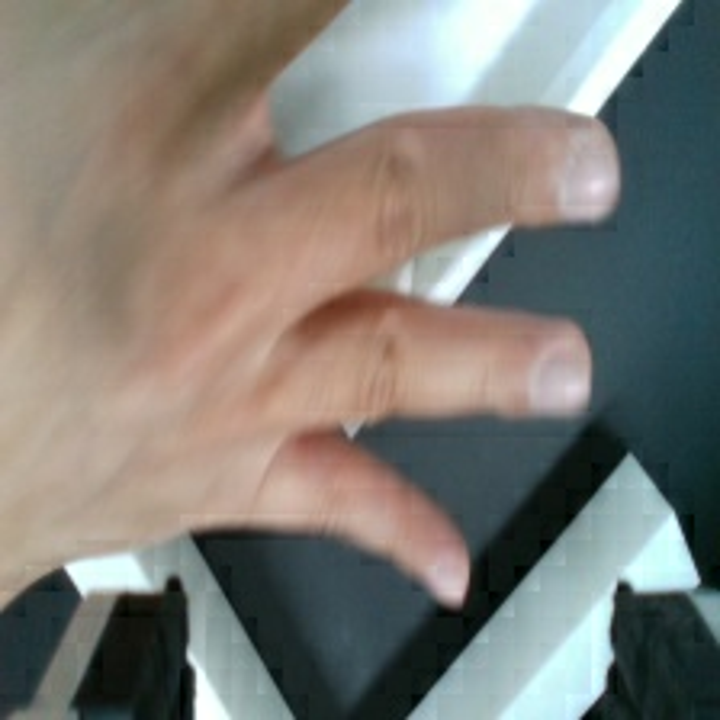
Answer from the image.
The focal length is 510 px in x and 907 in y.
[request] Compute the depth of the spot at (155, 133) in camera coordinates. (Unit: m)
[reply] Roughly 0.092 m
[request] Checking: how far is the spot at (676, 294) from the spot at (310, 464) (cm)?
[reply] Roughly 14.8 cm
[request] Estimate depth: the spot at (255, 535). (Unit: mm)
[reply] Roughly 204 mm
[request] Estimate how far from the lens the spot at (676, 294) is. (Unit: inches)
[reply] Roughly 7.6 in
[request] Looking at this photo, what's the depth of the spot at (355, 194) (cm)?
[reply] Roughly 10.1 cm
